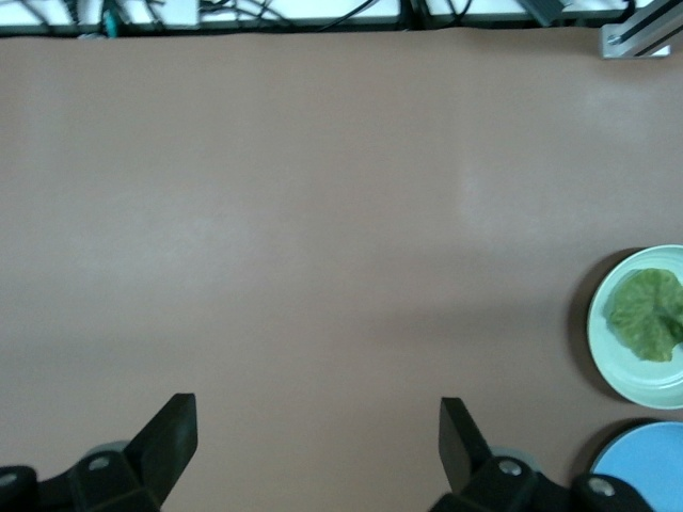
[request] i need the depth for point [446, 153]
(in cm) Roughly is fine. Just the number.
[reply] 50
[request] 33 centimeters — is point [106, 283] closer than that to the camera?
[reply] no
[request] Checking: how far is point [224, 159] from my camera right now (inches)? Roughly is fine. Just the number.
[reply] 19
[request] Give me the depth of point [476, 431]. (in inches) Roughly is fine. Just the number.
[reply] 5
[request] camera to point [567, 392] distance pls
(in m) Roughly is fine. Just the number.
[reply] 0.51
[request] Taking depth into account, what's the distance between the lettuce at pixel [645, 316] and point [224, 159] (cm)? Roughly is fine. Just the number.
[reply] 54
